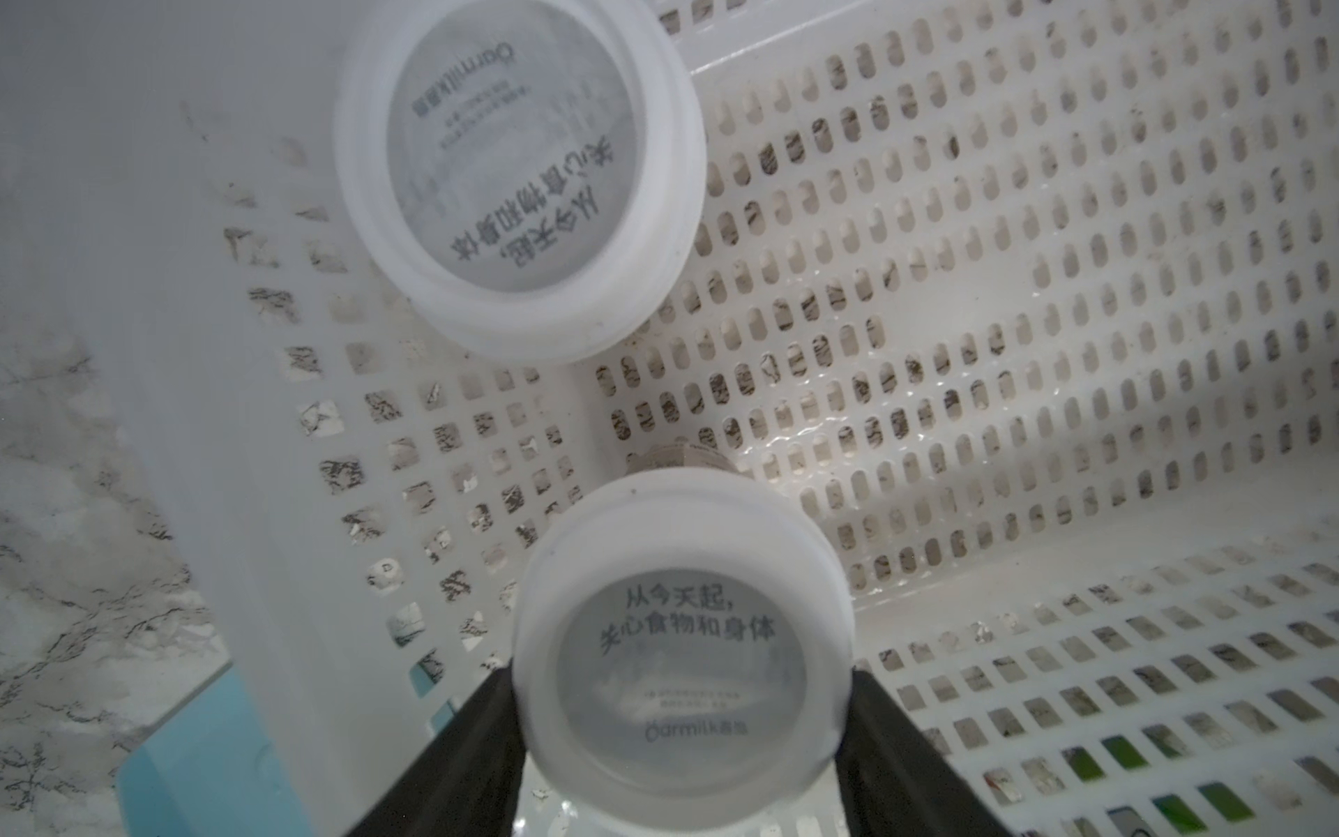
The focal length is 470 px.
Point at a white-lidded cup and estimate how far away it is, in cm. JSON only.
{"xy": [523, 141], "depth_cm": 8.6}
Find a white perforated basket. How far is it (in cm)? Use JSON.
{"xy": [992, 326], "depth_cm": 16.4}
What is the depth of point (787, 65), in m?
0.152
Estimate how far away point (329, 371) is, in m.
0.096
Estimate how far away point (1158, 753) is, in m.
0.119
